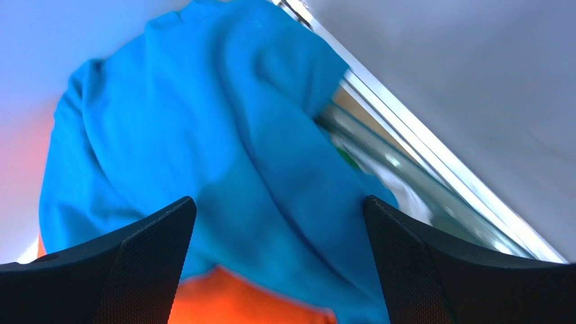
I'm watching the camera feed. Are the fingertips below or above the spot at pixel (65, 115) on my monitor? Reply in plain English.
The fingertips appear below the spot at pixel (65, 115) in the shot.
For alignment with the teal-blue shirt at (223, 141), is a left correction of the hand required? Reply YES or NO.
YES
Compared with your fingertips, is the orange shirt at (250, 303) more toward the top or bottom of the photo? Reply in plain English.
The orange shirt at (250, 303) is closer to the bottom edge than the fingertips.
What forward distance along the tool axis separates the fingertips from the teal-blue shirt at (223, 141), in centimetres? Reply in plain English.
Along the gripper's pointing direction, the teal-blue shirt at (223, 141) lies ahead of the fingertips by 3.1 centimetres.
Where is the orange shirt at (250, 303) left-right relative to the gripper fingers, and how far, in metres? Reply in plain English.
The lateral shift required before the jaws line up with the orange shirt at (250, 303) is 0.017 metres to the left.
